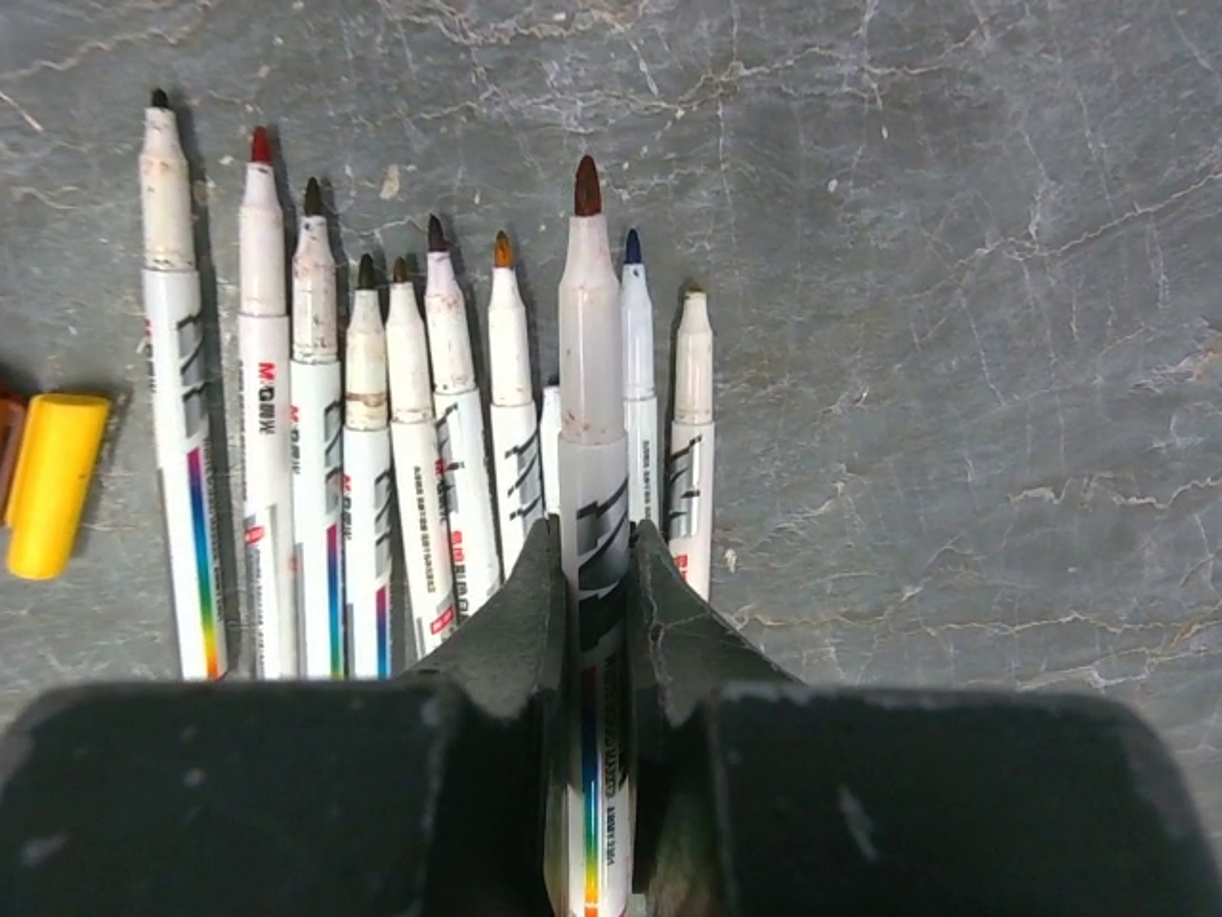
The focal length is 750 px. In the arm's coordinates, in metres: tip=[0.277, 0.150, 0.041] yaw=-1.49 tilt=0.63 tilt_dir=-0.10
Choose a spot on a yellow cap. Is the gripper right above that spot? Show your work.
Yellow cap: pixel (65, 425)
Spot straight below the gripper: (584, 496)
Error right in the picture ~ -0.106 m
Error up in the picture ~ 0.023 m
Picture right, in the arm's axes = (cos(yaw), sin(yaw)) = (cos(-1.49), sin(-1.49)) = (0.081, -0.997)
Picture up, in the arm's axes = (-sin(yaw), cos(yaw)) = (0.997, 0.081)
Move = error right * picture right + error up * picture up = -0.106 * (0.081, -0.997) + 0.023 * (0.997, 0.081) = (0.014, 0.108) m
Goal = tip + move = (0.277, 0.150) + (0.014, 0.108) = (0.291, 0.258) m
Length of the move = sqrt(0.014**2 + 0.108**2) = 0.109 m
Lined up (within 0.02 m)? 0.109 >= 0.02, so no
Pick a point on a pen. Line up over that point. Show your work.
Pen: pixel (172, 281)
Spot straight below the gripper: (584, 496)
Error right in the picture ~ -0.082 m
Error up in the picture ~ 0.051 m
Picture right, in the arm's axes = (cos(yaw), sin(yaw)) = (cos(-1.49), sin(-1.49)) = (0.081, -0.997)
Picture up, in the arm's axes = (-sin(yaw), cos(yaw)) = (0.997, 0.081)
Move = error right * picture right + error up * picture up = -0.082 * (0.081, -0.997) + 0.051 * (0.997, 0.081) = (0.044, 0.086) m
Goal = tip + move = (0.277, 0.150) + (0.044, 0.086) = (0.321, 0.236) m
Length of the move = sqrt(0.044**2 + 0.086**2) = 0.097 m
Lined up before the move (within 0.02 m)? 0.097 >= 0.02, so no
